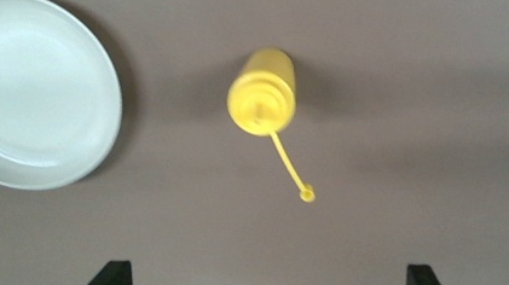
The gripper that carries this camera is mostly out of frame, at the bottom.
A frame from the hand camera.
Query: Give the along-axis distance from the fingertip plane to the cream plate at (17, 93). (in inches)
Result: 12.3
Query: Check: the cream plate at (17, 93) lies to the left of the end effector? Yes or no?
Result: Yes.
